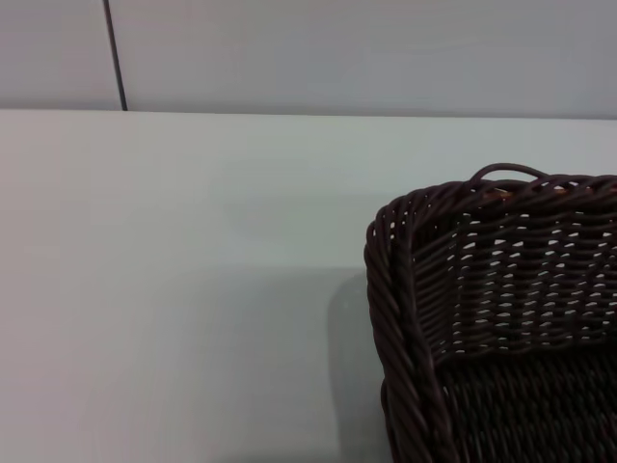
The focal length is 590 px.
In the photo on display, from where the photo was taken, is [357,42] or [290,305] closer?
[290,305]

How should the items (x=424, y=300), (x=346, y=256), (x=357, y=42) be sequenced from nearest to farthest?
(x=424, y=300) → (x=346, y=256) → (x=357, y=42)

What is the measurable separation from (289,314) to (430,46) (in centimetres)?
29.7

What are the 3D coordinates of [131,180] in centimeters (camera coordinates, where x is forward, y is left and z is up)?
(48.8, 14.1, 4.4)

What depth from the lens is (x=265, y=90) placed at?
0.57m

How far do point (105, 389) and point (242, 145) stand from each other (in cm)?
25.2

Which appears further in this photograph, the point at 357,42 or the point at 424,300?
the point at 357,42

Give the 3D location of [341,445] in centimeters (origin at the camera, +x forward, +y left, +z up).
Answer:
(34.2, -2.3, -12.2)

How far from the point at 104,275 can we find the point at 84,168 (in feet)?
0.40

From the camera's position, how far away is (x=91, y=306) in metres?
0.40

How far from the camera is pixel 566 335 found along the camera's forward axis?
1.271ft

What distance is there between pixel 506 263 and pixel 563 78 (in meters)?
0.31

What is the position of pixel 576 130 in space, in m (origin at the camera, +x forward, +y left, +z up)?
(0.568, -0.263, 0.099)

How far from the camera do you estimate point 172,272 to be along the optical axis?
1.386ft

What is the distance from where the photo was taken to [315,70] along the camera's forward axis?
558 mm

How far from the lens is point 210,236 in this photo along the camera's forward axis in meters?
0.45

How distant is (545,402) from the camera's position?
0.36 metres

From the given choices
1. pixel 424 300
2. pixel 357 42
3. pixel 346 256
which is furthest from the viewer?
pixel 357 42

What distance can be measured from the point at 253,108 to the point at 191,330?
275 mm

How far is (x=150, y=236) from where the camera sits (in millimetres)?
445

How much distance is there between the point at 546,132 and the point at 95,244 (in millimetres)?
417

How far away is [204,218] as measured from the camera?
18.20 inches
